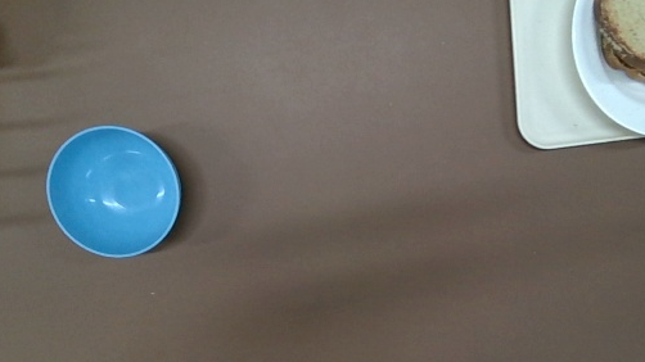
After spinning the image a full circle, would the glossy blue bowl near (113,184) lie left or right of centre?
Left
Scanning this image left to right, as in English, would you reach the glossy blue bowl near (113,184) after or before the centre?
Before
